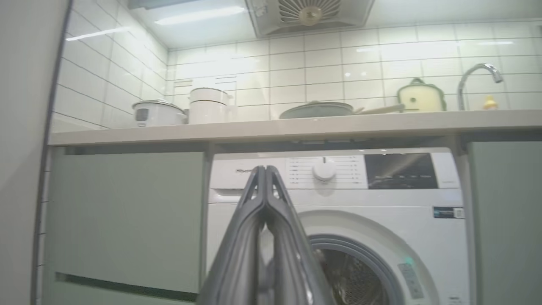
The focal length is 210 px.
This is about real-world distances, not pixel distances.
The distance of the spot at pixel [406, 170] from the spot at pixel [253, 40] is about 95 cm.
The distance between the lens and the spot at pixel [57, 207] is 59 cm.
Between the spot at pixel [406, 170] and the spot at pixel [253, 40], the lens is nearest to the spot at pixel [406, 170].
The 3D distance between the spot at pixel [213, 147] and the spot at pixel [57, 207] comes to 51 cm.
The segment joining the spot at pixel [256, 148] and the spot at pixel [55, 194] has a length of 63 cm.
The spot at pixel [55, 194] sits 60 cm from the camera.
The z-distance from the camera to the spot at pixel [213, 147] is 60 cm.
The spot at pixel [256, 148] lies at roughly 57 cm from the camera.
